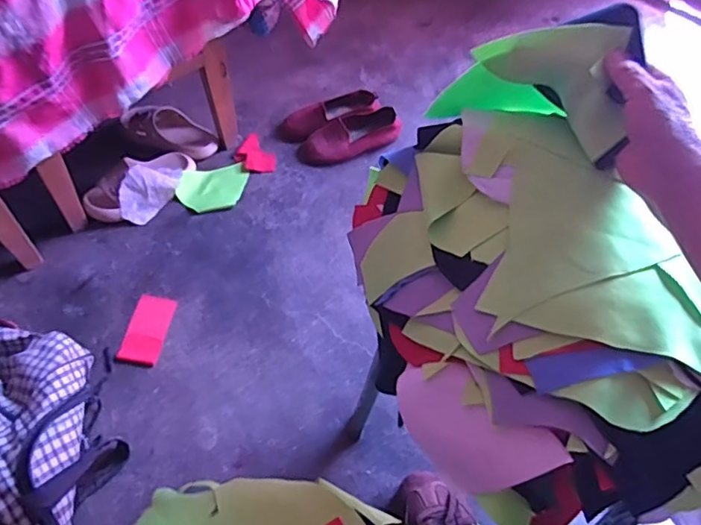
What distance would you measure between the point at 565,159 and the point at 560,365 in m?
0.184

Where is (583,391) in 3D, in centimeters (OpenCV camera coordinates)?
(16.2, 8.9, 39.5)

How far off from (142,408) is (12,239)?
34.6cm

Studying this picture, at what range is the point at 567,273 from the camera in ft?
1.408

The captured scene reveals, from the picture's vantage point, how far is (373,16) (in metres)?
1.431

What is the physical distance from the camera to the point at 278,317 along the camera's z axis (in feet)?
3.146

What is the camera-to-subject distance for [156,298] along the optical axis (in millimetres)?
961

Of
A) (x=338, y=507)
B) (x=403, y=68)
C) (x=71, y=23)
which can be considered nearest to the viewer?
(x=338, y=507)

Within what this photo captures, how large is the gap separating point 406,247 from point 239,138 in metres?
0.784

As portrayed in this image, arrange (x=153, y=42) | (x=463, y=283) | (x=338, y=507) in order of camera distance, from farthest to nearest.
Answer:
(x=153, y=42)
(x=338, y=507)
(x=463, y=283)

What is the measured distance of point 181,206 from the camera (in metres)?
1.073

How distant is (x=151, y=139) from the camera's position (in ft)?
3.698

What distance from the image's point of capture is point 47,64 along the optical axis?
2.258 feet

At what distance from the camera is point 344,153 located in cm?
116.1

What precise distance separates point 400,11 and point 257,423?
3.894 ft

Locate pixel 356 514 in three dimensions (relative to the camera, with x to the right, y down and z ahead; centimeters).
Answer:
(0.5, 23.7, 53.2)

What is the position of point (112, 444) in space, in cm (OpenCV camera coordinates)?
(-33.4, 25.4, 79.4)

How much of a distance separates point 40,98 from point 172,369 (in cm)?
42.8

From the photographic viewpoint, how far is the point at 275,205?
1.095 metres

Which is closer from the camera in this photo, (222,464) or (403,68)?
(222,464)

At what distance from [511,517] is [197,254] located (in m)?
0.738

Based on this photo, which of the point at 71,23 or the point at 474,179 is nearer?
the point at 474,179
